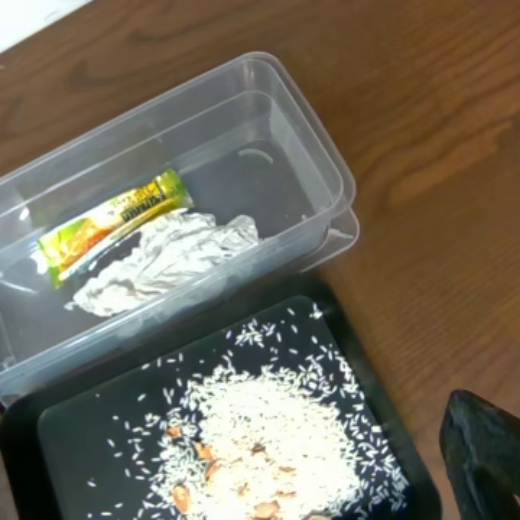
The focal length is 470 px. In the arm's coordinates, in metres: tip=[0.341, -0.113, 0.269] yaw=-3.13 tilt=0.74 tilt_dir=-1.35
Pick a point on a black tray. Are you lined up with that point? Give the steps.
Black tray: pixel (58, 426)
Where the gripper would land if lowered vertically: (272, 407)
Gap right in the image ≈ -0.170 m
Gap up in the image ≈ -0.017 m
Image right, in the arm's axes = (cos(yaw), sin(yaw)) = (cos(-3.13), sin(-3.13)) = (-1.000, -0.012)
Image up, in the arm's axes = (-sin(yaw), cos(yaw)) = (0.012, -1.000)
Move = gap right × image right + gap up × image up = -0.170 × (-1.000, -0.012) + (-0.017) × (0.012, -1.000) = (0.170, 0.019) m
New position = tip + move = (0.341, -0.113) + (0.170, 0.019) = (0.511, -0.094) m
Length of the move = √(0.170² + 0.019²) = 0.171 m
Lined up (within 0.02 m)? 0.171 ≥ 0.02, so no
